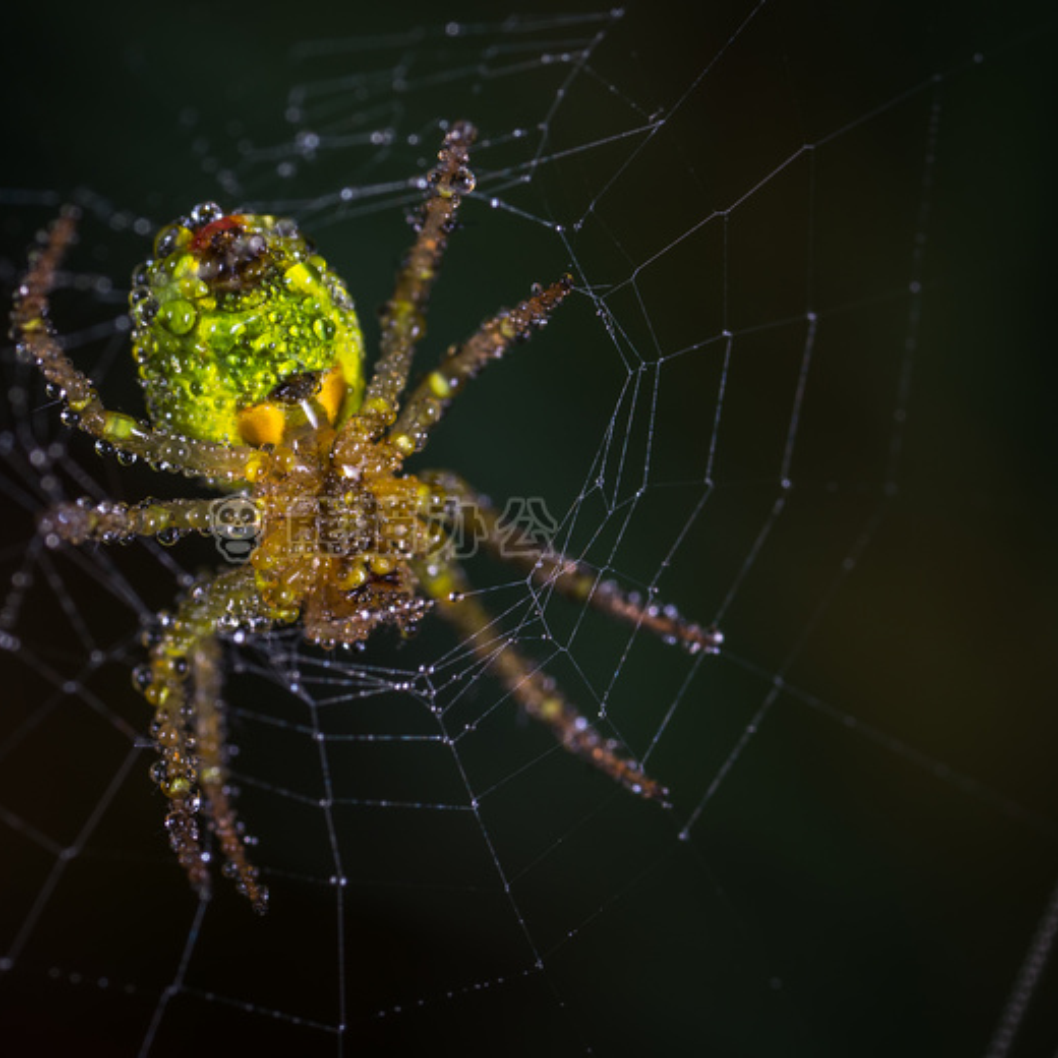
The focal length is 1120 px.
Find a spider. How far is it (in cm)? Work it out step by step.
Position in the image: (306, 483)
Edges: (196, 208), (641, 794)
Size in pixels = √((641 − 196)² + (794 − 208)²) = 736 px
Real size ≈ 1.4 cm
Distance = focal length × real size / size in pixels = 1120 × 1.4 / 736 = 2.1 cm
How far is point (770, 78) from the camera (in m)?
0.02
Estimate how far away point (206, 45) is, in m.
0.03
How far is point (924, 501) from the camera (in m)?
0.02
